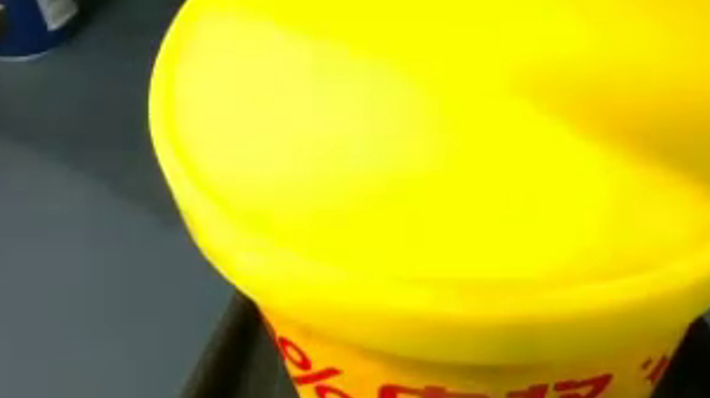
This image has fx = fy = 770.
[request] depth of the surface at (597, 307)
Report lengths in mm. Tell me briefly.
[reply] Roughly 59 mm.
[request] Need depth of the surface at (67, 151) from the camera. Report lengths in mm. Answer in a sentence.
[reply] The depth is 397 mm.
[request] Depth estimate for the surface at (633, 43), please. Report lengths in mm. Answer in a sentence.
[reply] It's 76 mm away.
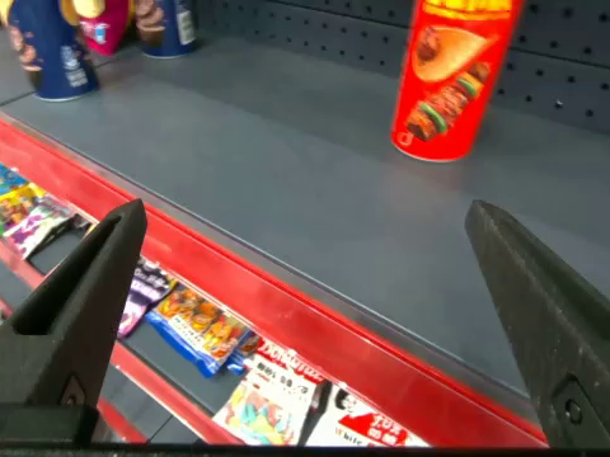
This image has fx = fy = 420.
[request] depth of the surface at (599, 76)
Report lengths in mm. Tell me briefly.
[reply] Roughly 368 mm.
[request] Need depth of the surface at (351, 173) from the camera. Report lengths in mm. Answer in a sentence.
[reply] The depth is 329 mm.
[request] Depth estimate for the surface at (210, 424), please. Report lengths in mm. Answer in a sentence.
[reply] It's 597 mm away.
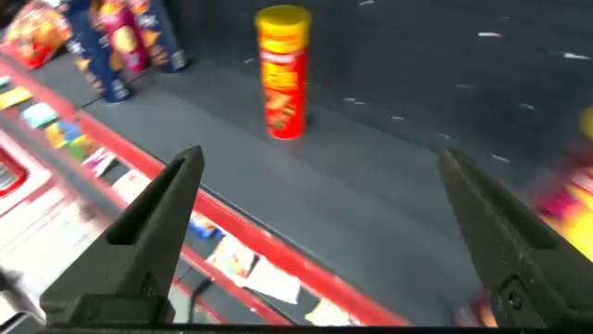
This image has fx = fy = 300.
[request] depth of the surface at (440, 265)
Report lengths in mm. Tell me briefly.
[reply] Roughly 403 mm.
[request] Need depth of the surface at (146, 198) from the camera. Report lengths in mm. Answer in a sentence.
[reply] The depth is 91 mm.
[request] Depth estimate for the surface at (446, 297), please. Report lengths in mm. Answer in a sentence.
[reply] It's 375 mm away.
